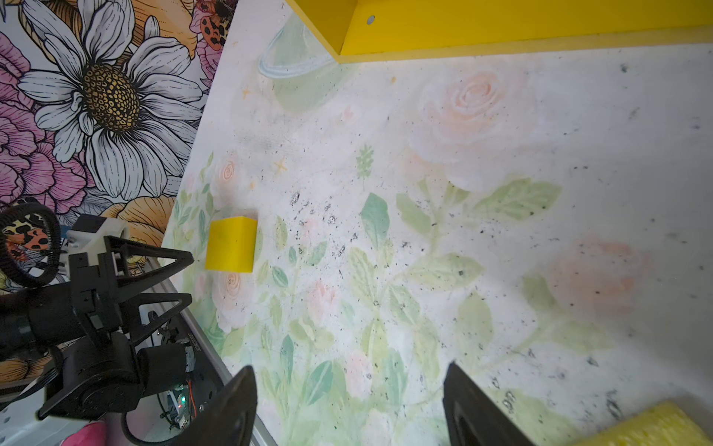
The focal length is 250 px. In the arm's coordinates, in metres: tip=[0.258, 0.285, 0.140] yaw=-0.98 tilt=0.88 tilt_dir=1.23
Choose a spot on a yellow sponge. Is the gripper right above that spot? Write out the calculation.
Yellow sponge: at (234, 233)
Where the gripper would land: (442, 332)
Gap right in the picture: about -0.259 m
Gap up in the picture: about 0.103 m
Picture right, in the arm's axes = (cos(yaw), sin(yaw)) = (cos(-0.98), sin(-0.98)) = (0.557, -0.830)
Picture up, in the arm's axes = (-sin(yaw), cos(yaw)) = (0.830, 0.557)
Move = gap right * picture right + gap up * picture up = -0.259 * (0.557, -0.830) + 0.103 * (0.830, 0.557) = (-0.059, 0.272) m
Target = tip + move = (0.258, 0.285) + (-0.059, 0.272) = (0.199, 0.557) m
Distance to move = sqrt((-0.059)^2 + 0.272^2) = 0.278 m
Lined up (within 0.02 m)? 0.278 >= 0.02, so no
